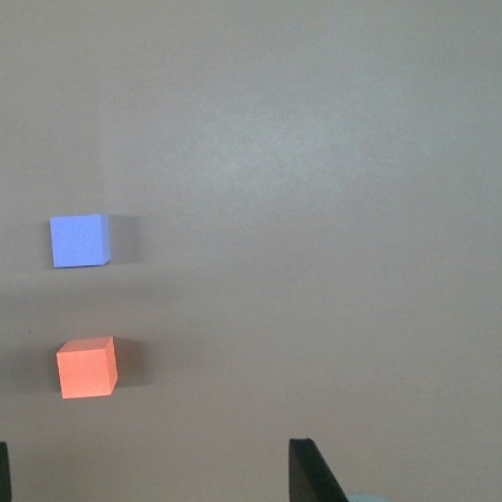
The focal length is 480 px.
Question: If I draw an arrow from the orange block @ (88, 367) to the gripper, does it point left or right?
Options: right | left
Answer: right

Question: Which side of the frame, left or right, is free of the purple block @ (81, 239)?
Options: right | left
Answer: right

